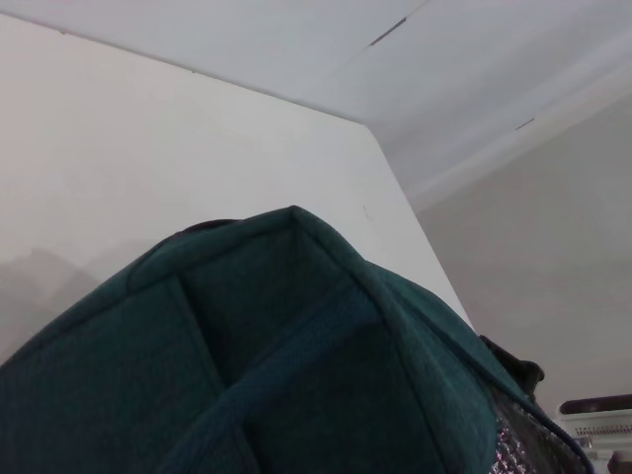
So how far away from us is the spot at pixel column 16, row 219 in this picture? Answer in cm. Answer in a sentence. From where the picture was taken, the spot at pixel column 16, row 219 is about 30.6 cm away.
Depth of the spot at pixel column 600, row 211 from the viewer? Answer in cm. Answer in a sentence. In this image, the depth of the spot at pixel column 600, row 211 is roughly 154.3 cm.
Estimate the true distance between the spot at pixel column 293, row 38 and the spot at pixel column 410, row 242. Answer in cm. Answer in a sentence. Measured point to point, the spot at pixel column 293, row 38 and the spot at pixel column 410, row 242 are 31.8 cm apart.
How much farther into the scene does the spot at pixel column 357, row 234 lie than the spot at pixel column 293, row 38? Answer in cm. Answer in a sentence. The difference in camera distance, the spot at pixel column 357, row 234 minus the spot at pixel column 293, row 38, is 9.8 cm.
Would you say the spot at pixel column 631, row 372 lies more than 70 cm from where the camera is? Reply YES or NO. YES
